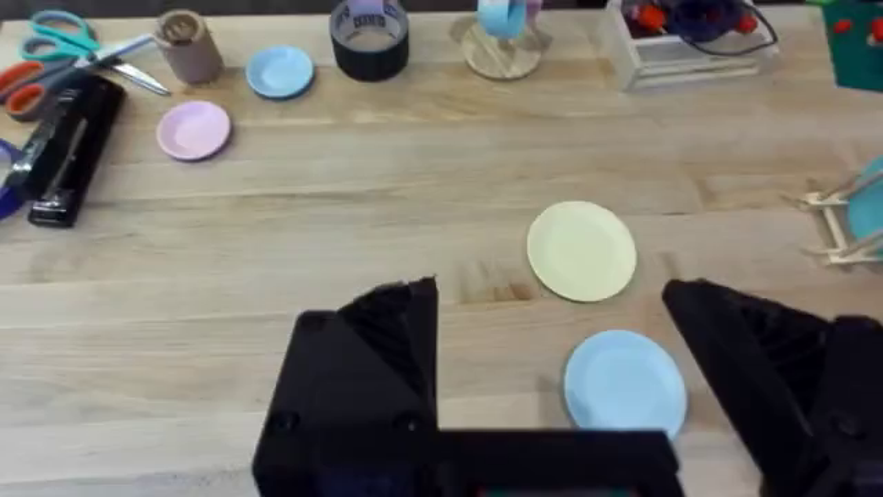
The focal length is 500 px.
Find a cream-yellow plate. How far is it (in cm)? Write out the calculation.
Position in the image: (580, 249)
Endpoints: (526, 251), (636, 251)
Span in the image = 636 - 526 = 110 px
Actual span ~ 11.8 cm
Depth = focal length * actual span / span in the image = 500 * 11.8 / 110 = 53.6 cm
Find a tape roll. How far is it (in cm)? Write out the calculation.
Position in the image: (370, 33)
Endpoints: (331, 41), (409, 41)
Span in the image = 409 - 331 = 78 px
Actual span ~ 9.0 cm
Depth = focal length * actual span / span in the image = 500 * 9.0 / 78 = 57.7 cm
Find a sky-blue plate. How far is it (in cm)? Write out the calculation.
Position in the image: (625, 387)
Endpoints: (563, 373), (686, 391)
Span in the image = sqrt((686 - 563)**2 + (391 - 373)**2) = 124 px
Actual span ~ 11.6 cm
Depth = focal length * actual span / span in the image = 500 * 11.6 / 124 = 46.8 cm
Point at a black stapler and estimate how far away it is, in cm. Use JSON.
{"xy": [68, 145], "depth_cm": 52.5}
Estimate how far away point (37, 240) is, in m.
0.521
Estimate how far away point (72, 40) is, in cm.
61.7
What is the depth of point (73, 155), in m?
0.541
